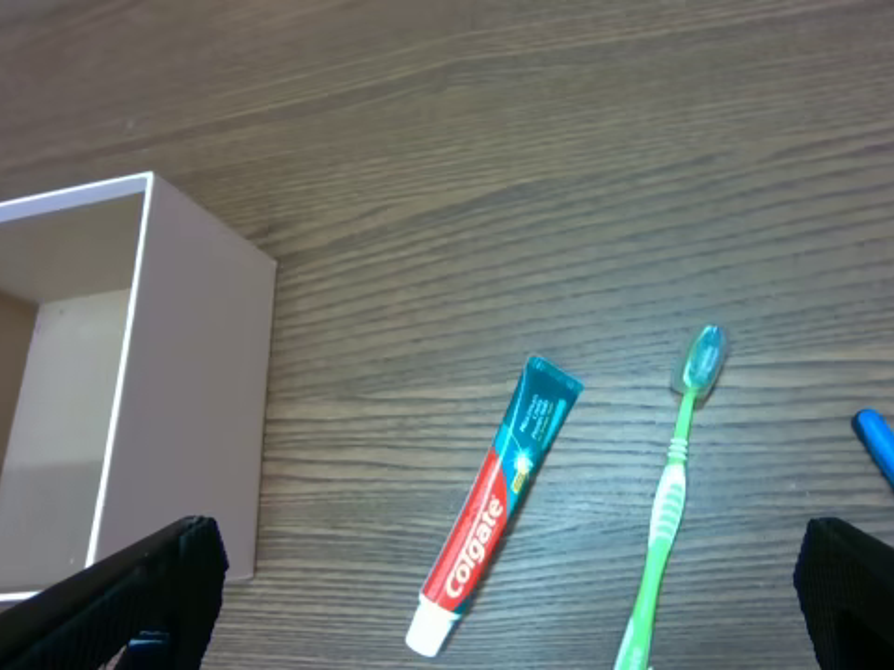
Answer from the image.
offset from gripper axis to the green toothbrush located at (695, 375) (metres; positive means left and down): -0.089, 0.063
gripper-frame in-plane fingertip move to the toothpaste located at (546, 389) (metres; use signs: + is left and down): -0.021, 0.078
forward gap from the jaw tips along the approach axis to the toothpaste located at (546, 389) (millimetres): 188
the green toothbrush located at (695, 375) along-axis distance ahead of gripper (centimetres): 17.5
